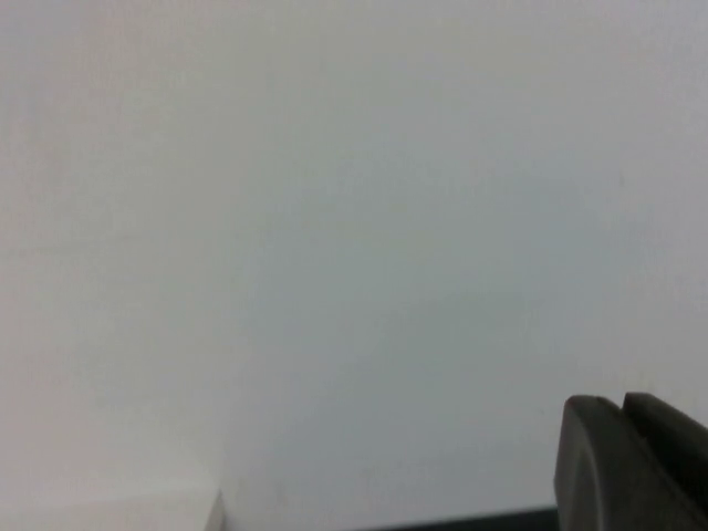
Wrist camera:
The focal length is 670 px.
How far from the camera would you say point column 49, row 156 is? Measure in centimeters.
Around 62.6 centimeters
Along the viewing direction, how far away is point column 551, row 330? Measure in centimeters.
Around 73.0 centimeters
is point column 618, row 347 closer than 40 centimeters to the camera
No
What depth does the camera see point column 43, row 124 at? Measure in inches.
Around 24.3 inches
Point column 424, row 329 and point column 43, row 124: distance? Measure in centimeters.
Around 41.9 centimeters
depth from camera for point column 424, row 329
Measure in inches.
Around 28.2 inches
